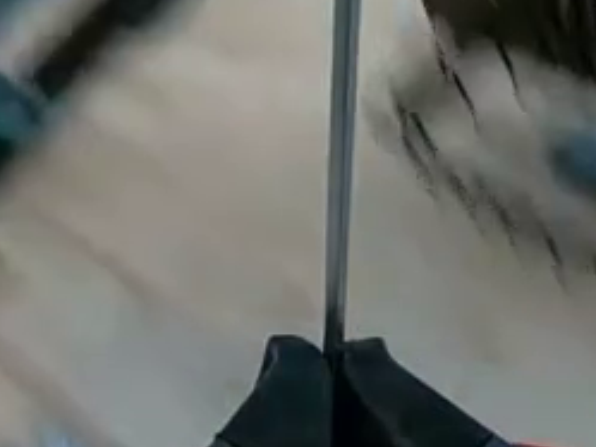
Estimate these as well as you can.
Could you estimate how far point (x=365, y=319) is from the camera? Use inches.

Around 16.7 in.

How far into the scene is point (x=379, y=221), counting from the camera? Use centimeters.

Around 45.8 cm.

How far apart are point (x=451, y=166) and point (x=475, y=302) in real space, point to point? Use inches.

Around 3.6 in.

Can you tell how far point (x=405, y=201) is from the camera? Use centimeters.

Around 45.7 cm.

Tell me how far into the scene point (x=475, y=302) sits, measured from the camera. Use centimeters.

Around 40.3 cm.

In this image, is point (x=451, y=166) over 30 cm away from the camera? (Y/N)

Y.

